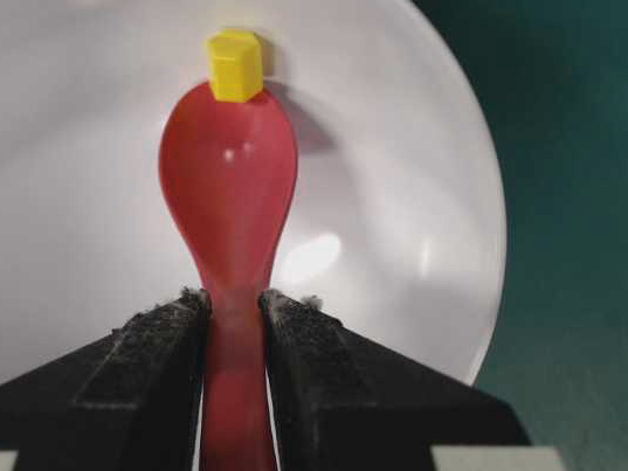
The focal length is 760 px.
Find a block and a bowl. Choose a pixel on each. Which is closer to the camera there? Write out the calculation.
Block: pixel (233, 63), depth ≈ 18.7 cm
Bowl: pixel (20, 201), depth ≈ 22.3 cm
Compare the depths: 18.7 < 22.3
Closer to the camera: block
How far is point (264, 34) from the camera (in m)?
0.200
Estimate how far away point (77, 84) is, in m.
0.215
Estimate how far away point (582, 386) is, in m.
0.235
